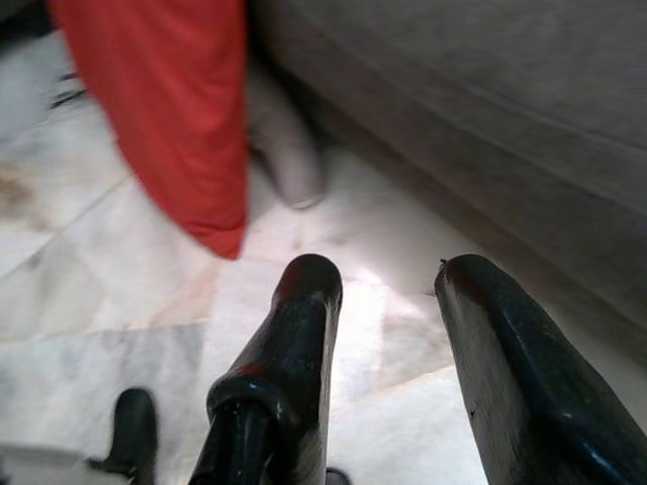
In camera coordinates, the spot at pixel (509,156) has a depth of 0.380 meters.
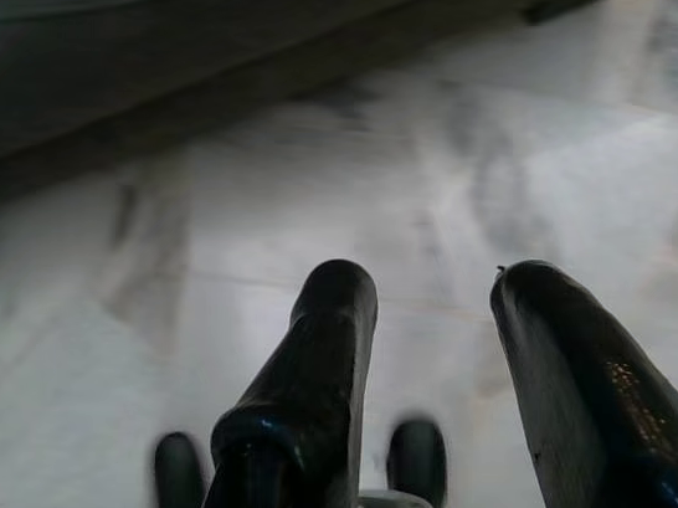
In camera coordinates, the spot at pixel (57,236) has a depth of 0.802 meters.
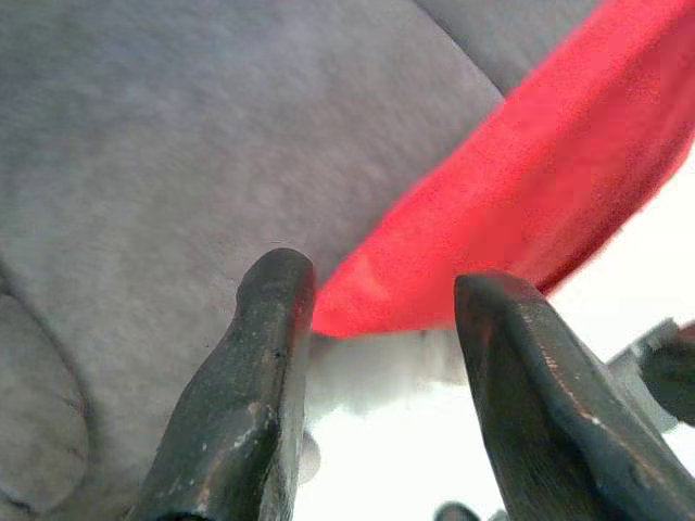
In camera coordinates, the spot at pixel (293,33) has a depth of 0.440 meters.
